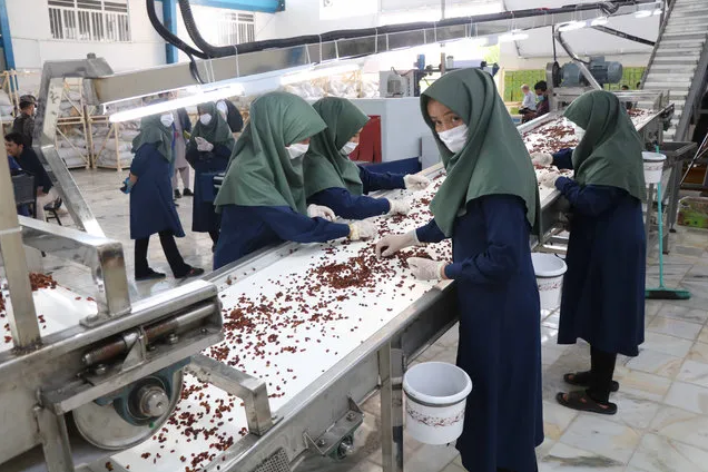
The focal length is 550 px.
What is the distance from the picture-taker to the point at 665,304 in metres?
4.66

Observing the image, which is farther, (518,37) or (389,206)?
(518,37)

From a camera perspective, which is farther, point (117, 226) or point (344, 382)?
point (117, 226)

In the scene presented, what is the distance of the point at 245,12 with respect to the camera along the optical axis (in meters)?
19.8

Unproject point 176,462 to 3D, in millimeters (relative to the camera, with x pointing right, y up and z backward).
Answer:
(-410, -523, -1281)

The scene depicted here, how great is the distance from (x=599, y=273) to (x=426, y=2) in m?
16.1

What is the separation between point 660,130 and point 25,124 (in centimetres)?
766

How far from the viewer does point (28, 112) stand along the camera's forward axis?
741cm

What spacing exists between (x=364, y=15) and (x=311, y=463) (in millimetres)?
17959

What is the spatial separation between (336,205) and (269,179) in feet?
2.00

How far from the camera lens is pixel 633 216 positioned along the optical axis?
296 cm

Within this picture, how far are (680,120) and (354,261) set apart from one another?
7.00 m

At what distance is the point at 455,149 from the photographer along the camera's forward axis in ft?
6.75

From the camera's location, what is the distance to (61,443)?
83 centimetres

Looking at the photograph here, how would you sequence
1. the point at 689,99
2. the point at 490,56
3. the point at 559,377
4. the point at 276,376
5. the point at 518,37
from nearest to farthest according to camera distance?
the point at 276,376, the point at 559,377, the point at 518,37, the point at 689,99, the point at 490,56

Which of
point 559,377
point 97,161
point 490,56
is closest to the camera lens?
point 559,377

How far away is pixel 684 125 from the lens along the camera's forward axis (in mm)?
7613

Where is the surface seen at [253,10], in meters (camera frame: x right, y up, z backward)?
(-3.58, 8.01, -19.71)

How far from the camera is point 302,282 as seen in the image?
7.38 ft

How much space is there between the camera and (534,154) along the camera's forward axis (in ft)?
13.2

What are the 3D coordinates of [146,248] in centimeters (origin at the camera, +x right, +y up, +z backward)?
(-205, -13, -548)

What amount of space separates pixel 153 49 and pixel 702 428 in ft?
55.6
